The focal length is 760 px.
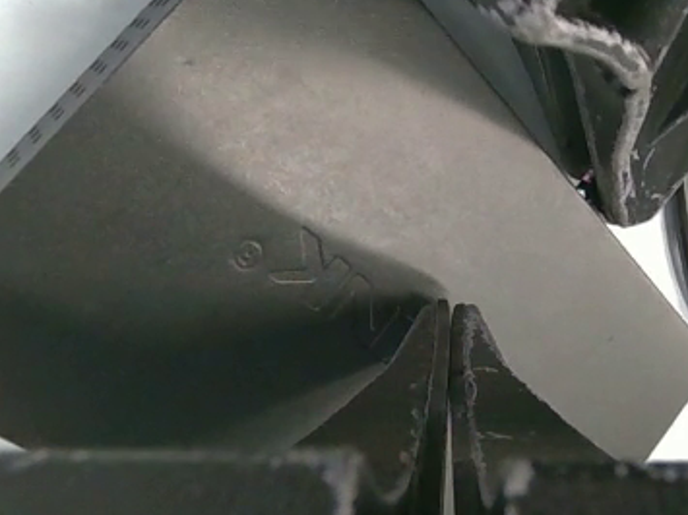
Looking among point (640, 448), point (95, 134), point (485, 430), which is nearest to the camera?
point (485, 430)

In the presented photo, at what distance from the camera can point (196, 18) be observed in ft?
0.400

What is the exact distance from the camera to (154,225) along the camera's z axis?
127mm

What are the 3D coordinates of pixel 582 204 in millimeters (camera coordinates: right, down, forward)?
(53, -12, 162)

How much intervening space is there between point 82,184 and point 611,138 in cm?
9.6

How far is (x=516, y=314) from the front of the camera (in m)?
0.163

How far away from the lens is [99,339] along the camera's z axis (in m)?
0.128

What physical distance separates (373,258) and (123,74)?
0.054m

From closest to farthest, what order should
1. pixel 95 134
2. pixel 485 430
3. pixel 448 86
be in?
pixel 485 430 < pixel 95 134 < pixel 448 86

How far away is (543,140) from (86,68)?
88mm

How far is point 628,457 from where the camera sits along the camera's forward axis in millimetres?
191

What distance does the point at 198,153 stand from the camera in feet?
0.419

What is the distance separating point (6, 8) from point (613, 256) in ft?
0.428

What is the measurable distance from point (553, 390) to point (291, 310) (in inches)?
2.75

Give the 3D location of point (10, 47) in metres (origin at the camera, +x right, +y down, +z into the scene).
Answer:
(-0.055, -0.035, 0.135)

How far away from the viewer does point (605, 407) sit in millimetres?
183

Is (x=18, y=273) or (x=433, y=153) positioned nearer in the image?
(x=18, y=273)

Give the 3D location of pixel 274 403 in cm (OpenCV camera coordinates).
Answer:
(-1.2, 2.7, 14.4)

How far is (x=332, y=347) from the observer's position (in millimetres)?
147

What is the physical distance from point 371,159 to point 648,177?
70 millimetres

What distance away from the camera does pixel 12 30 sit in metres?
0.134

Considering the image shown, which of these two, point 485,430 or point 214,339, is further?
point 214,339
